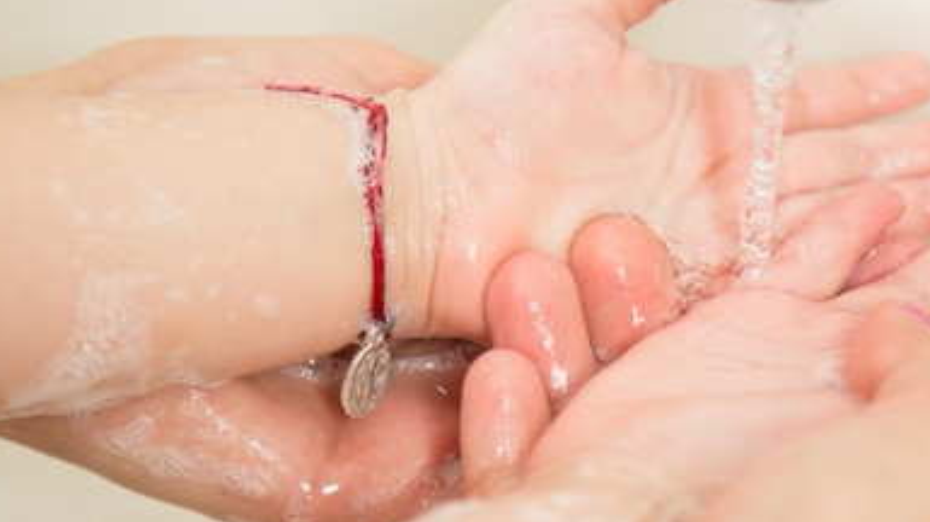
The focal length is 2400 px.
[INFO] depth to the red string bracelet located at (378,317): 18.2 in
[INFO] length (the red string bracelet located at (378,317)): 2.4 in
